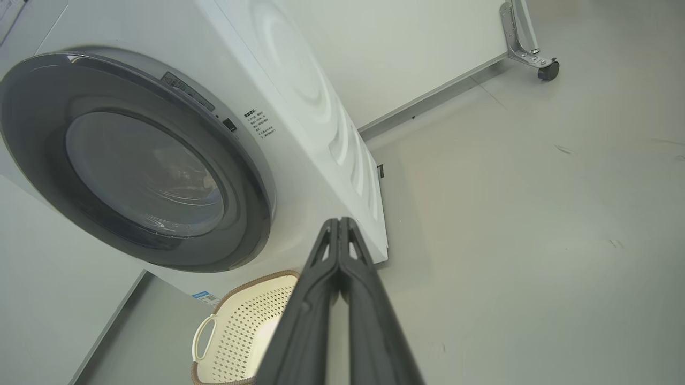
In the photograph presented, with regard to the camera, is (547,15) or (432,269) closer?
(432,269)

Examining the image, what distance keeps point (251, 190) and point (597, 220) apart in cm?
62.2

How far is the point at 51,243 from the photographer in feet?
3.519

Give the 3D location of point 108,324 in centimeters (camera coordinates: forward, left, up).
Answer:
(114.6, 102.9, -58.9)

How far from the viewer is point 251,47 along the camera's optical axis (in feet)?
1.294

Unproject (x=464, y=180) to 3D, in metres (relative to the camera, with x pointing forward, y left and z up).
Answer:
(0.712, -0.337, 0.034)

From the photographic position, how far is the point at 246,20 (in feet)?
1.348

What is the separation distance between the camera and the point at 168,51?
34.6 centimetres

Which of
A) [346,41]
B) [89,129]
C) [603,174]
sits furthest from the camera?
[346,41]

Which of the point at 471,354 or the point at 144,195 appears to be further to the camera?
the point at 144,195

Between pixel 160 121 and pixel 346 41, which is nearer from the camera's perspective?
pixel 160 121

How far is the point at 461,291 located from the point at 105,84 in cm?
66.5

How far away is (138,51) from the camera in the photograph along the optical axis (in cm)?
34.4

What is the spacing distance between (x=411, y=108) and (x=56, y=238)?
1613 mm

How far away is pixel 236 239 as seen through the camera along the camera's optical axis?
1.750 ft

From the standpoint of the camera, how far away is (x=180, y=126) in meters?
0.377

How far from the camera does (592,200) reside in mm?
498

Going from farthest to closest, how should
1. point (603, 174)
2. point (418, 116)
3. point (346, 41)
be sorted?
point (418, 116), point (346, 41), point (603, 174)

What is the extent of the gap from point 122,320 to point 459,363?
155.6 centimetres

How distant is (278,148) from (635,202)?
0.643 m

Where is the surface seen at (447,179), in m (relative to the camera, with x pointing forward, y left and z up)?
(0.747, -0.304, 0.037)

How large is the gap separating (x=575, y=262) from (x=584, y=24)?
1.006m

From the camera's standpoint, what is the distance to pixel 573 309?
1.312ft
